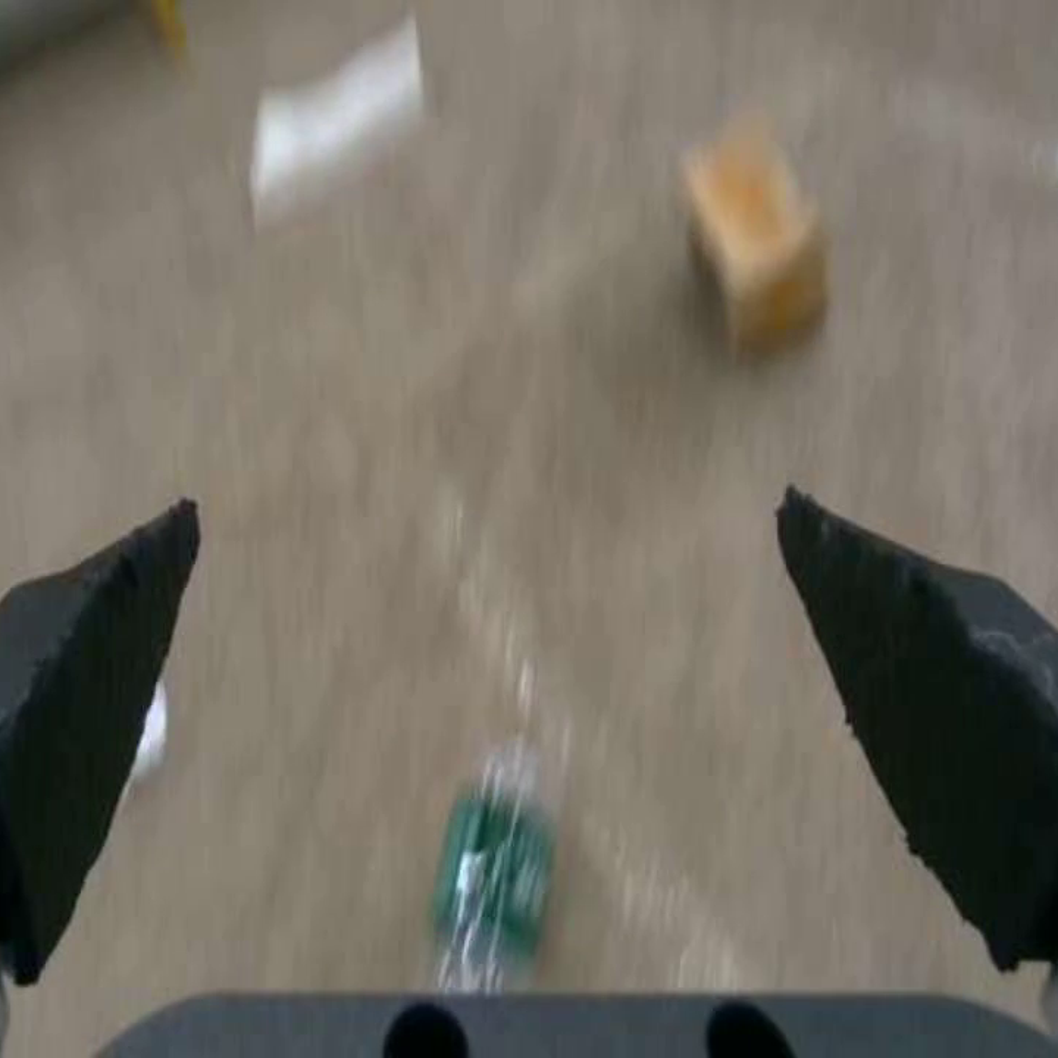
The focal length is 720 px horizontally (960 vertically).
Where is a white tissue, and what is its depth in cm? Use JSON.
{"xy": [340, 118], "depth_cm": 89.6}
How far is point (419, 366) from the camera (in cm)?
64.9
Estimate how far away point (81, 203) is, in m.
0.940
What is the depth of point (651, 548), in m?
0.509
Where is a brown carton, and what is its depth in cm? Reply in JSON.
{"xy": [758, 250], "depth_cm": 54.2}
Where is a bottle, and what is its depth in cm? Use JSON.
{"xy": [494, 875], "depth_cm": 37.7}
